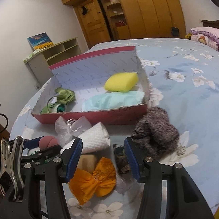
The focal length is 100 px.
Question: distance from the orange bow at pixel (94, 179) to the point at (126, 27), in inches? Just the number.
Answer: 120.9

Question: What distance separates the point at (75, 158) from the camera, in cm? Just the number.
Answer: 8.5

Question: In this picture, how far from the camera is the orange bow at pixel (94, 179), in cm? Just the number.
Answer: 10.7

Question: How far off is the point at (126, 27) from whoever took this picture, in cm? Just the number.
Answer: 211.5

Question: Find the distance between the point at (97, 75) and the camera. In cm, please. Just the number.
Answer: 30.7

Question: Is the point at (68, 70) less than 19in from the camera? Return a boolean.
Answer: True

